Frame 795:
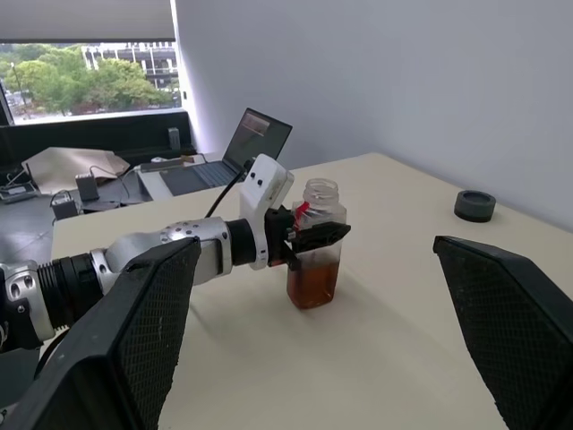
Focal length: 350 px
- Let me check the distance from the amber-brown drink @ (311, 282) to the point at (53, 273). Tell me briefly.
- My estimate is 249 mm.
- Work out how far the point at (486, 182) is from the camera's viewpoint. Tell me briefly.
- I'd say 663 mm.
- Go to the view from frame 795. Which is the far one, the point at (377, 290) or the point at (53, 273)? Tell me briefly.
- I think the point at (377, 290).
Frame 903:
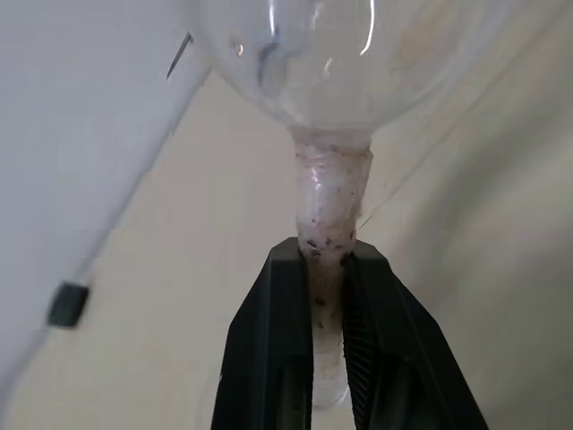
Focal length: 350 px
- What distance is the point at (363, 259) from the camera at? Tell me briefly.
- Its depth is about 79 mm.
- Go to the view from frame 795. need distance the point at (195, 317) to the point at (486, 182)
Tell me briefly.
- I'd say 572 mm.
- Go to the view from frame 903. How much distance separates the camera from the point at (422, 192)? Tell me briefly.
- I'd estimate 150 mm.
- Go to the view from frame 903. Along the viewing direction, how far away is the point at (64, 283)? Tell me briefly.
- I'd estimate 527 mm.
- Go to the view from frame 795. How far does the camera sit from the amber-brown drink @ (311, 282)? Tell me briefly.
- Roughly 401 mm.
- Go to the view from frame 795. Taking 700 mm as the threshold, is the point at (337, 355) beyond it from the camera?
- Nope.
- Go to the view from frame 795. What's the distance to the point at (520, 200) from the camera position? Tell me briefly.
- That's 619 mm.
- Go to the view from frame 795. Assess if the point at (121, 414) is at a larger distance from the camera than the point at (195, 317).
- Nope.
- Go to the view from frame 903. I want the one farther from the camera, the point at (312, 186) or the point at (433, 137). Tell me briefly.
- I think the point at (433, 137).
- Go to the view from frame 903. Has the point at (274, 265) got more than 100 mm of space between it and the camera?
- Nope.
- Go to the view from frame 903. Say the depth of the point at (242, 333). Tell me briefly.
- Depth: 64 mm.
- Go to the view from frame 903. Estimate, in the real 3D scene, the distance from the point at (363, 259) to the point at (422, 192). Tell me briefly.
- Straight line: 85 mm.
